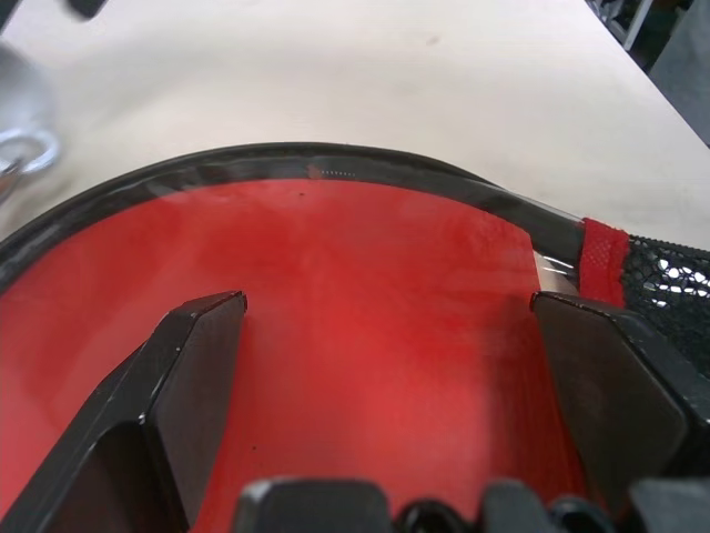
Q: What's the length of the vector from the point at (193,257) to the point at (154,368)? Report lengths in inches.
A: 2.4 in
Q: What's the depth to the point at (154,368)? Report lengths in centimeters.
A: 6.5 cm
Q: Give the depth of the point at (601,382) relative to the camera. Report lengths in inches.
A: 2.9 in
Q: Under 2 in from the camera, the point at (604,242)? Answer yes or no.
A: No
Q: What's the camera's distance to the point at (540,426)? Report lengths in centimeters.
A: 9.1 cm
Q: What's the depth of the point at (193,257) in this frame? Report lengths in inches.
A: 4.7 in
